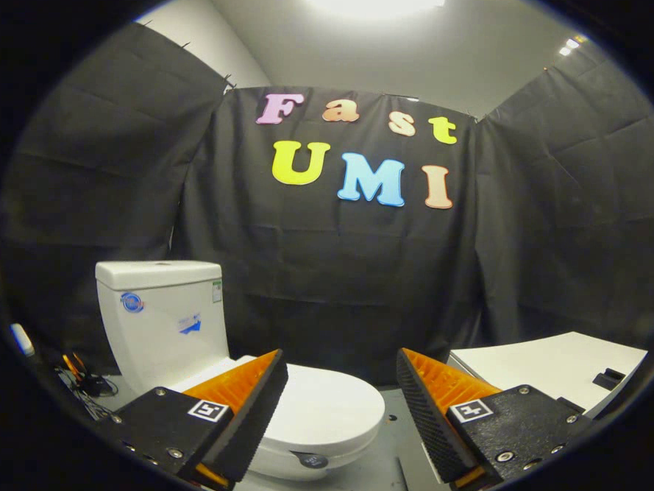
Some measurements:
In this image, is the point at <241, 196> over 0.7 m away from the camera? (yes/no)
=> yes
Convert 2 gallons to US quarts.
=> 2 gallons is equal to 8 US quarts.
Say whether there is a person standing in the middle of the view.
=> No, there isn't
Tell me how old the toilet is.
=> Can't tell from the photo
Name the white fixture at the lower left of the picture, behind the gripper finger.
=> A toilet
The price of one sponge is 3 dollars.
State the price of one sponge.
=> One sponge costs 3 dollars.
